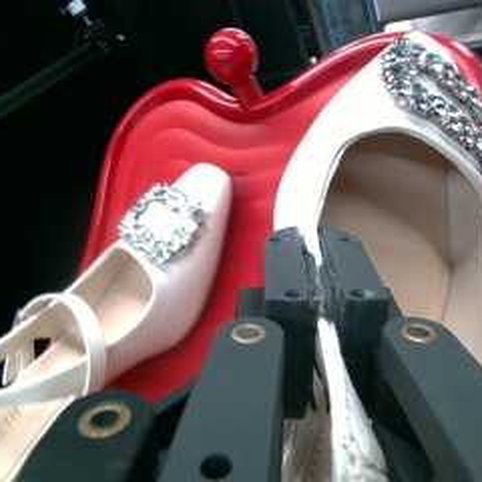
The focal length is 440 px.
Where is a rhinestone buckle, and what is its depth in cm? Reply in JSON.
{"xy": [159, 225], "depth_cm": 24.6}
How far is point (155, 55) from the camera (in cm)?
119.1
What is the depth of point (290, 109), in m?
0.272
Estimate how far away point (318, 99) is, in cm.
26.4
